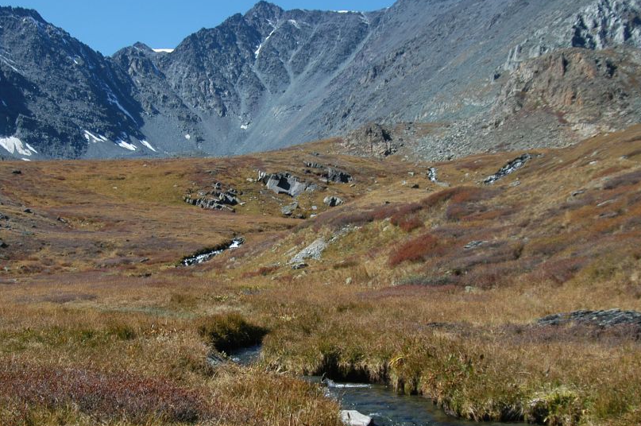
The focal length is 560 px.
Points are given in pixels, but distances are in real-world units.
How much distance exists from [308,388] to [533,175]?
197 ft

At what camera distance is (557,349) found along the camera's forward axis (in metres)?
15.0

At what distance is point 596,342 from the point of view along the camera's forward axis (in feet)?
53.2

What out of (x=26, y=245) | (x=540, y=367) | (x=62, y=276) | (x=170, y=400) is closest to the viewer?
(x=170, y=400)

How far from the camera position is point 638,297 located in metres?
24.1

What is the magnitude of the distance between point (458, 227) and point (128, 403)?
3765 centimetres

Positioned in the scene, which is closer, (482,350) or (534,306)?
(482,350)

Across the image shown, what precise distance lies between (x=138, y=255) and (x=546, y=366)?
65000 mm

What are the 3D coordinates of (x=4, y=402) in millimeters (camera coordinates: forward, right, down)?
(9710, -5882, 3522)

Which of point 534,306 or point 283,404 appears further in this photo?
point 534,306

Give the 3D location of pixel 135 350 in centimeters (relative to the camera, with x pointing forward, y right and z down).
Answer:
(1582, -546, 407)

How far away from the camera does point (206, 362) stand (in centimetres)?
1509

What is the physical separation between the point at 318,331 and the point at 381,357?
3614 mm

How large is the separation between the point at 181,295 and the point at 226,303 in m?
3.25

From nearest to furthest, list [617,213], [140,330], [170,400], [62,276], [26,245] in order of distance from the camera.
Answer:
[170,400], [140,330], [617,213], [62,276], [26,245]

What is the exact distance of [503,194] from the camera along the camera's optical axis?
53723 mm

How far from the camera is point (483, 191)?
182ft

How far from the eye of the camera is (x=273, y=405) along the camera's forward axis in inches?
422

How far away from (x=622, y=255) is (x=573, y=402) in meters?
18.0

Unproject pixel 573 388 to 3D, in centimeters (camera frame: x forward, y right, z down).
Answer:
(1260, 557, 390)

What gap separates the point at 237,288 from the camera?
3748 cm

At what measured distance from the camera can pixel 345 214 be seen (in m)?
59.7
